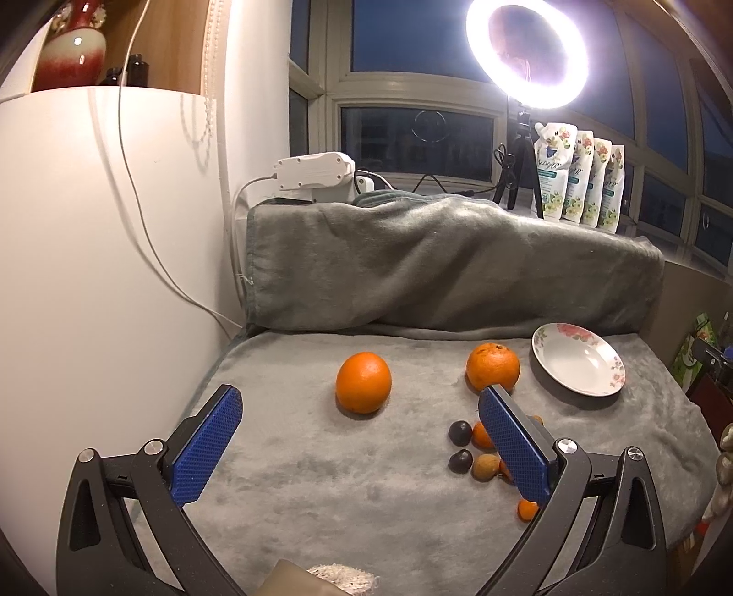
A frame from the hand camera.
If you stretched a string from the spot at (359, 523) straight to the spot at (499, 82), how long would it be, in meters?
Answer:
Approximately 0.623m.
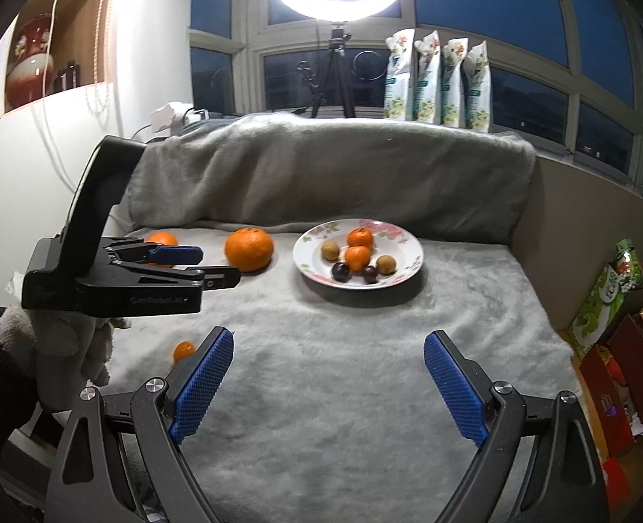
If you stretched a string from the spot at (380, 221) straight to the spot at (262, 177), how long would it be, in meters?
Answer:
Approximately 0.214m.
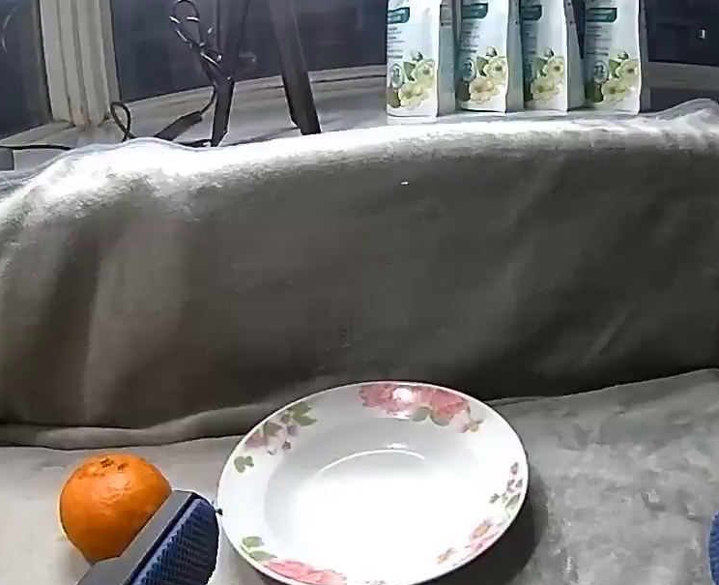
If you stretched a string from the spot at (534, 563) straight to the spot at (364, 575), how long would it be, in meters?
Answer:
Approximately 0.090m.
